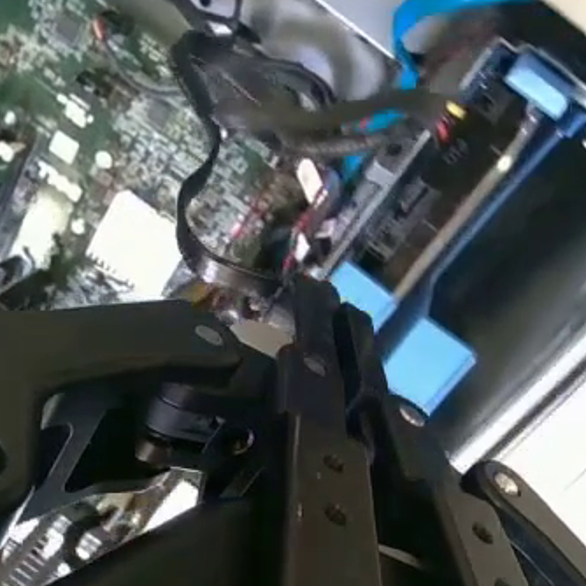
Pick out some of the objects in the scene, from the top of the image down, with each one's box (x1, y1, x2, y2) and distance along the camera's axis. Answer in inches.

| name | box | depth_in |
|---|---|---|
| black cable | [91, 11, 182, 100] | 13.2 |
| black cable | [214, 44, 337, 107] | 12.5 |

